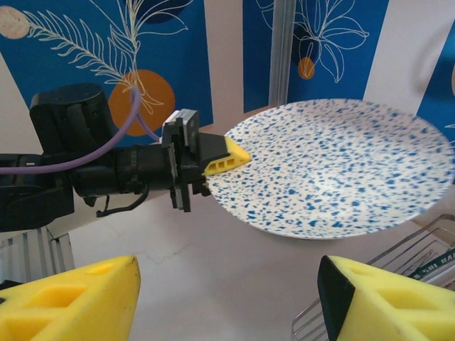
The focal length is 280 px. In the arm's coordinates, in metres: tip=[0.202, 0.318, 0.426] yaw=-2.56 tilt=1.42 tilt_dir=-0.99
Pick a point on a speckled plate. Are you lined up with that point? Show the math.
Speckled plate: pixel (340, 168)
Spot straight below the gripper: below the picture
Offset right in the picture ≈ 0.113 m
Offset up in the picture ≈ 0.182 m
Picture right, in the arm's axes = (cos(yaw), sin(yaw)) = (cos(-2.56), sin(-2.56)) = (-0.836, -0.549)
Picture up, in the arm's axes = (-sin(yaw), cos(yaw)) = (0.549, -0.836)
Move = offset right × picture right + offset up × picture up = 0.113 × (-0.836, -0.549) + 0.182 × (0.549, -0.836) = (0.005, -0.214) m
Goal = tip + move = (0.202, 0.318) + (0.005, -0.214) = (0.207, 0.104) m
Length of the move = √(0.005² + (-0.214)²) = 0.214 m
Lined up (within 0.02 m)? 0.214 ≥ 0.02, so no
